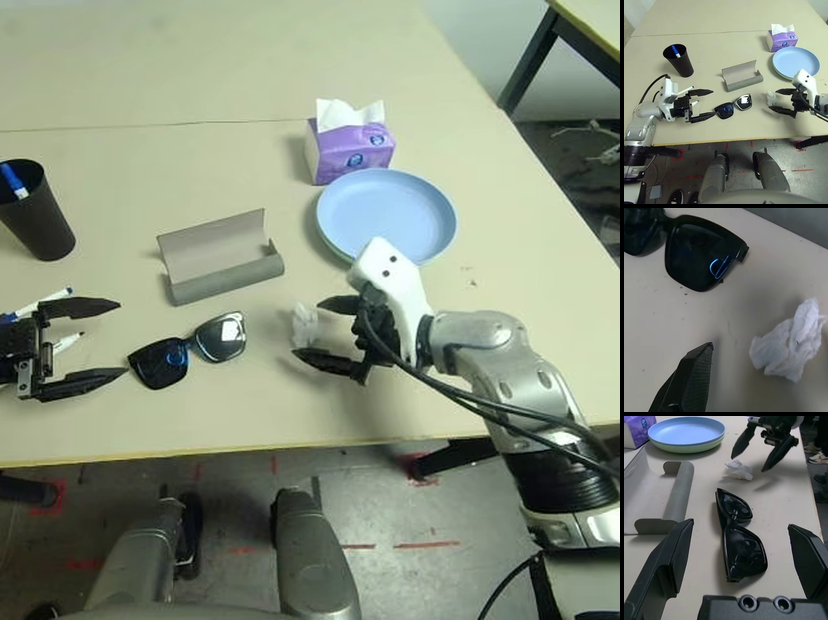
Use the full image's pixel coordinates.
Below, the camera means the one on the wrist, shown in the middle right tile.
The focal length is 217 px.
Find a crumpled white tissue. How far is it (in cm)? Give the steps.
Pixel: (790, 344)
Edges: (764, 367), (823, 324)
Apparent size = √((823 - 764)² + (367 - 324)²) = 73 px
True size ≈ 4.9 cm
Distance from the camera = focal length · true size / apparent size = 217 · 4.9 / 73 = 14.6 cm
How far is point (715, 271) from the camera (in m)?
0.170
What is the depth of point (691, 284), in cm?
17.5
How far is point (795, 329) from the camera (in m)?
0.144
